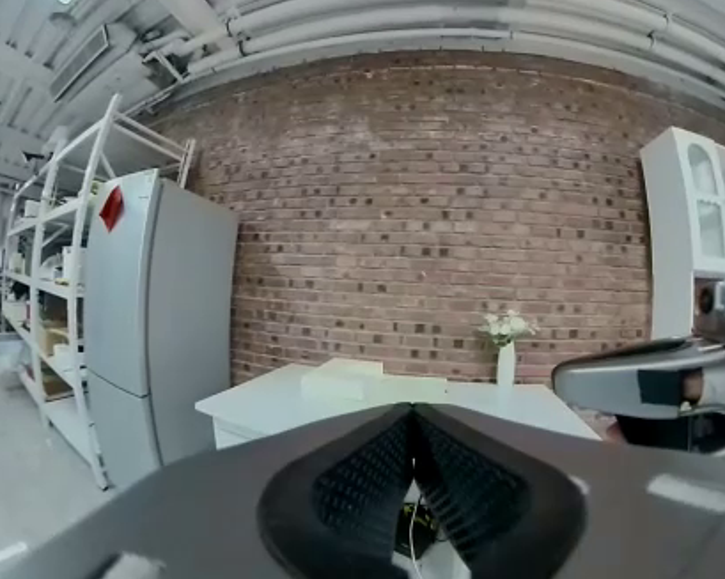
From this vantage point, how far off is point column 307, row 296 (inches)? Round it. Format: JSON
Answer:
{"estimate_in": 53}
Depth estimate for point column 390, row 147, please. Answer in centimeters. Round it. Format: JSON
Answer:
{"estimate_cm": 126}
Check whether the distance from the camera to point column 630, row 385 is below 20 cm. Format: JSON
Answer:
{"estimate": true}
